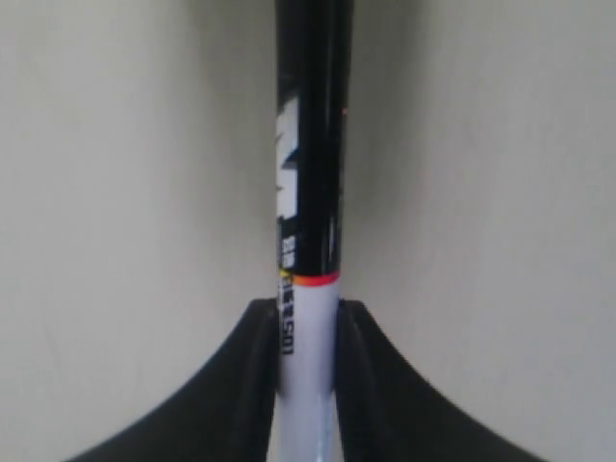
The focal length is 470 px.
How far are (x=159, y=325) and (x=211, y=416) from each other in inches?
4.10

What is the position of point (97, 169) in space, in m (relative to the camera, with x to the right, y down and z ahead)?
(-0.061, -0.012, 0.139)

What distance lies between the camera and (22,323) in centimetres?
16.9

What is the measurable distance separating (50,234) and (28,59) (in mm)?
54

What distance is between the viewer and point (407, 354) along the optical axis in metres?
0.165

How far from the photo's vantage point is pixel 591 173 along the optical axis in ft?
0.427

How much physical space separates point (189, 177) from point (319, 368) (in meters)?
0.068

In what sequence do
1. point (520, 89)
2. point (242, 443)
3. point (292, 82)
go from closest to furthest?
1. point (242, 443)
2. point (292, 82)
3. point (520, 89)

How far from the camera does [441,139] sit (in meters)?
0.128

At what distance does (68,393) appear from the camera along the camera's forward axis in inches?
7.24

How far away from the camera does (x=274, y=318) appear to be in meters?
0.102

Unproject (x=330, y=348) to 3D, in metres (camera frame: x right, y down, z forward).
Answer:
(0.005, 0.030, 0.102)

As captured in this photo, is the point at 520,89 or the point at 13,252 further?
the point at 13,252

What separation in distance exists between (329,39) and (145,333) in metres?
0.128

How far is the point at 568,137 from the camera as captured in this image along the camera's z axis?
126 mm

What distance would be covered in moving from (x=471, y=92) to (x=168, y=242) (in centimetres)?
9.8

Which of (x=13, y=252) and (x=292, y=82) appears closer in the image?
(x=292, y=82)

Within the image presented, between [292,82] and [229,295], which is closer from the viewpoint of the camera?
[292,82]

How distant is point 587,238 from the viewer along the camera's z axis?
139 millimetres

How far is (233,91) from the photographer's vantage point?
126 millimetres

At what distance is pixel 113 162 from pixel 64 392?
10.2cm

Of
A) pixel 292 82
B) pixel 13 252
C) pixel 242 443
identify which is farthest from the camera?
pixel 13 252

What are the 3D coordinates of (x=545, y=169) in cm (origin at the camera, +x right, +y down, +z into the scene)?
(6.5, -1.1, 13.0)
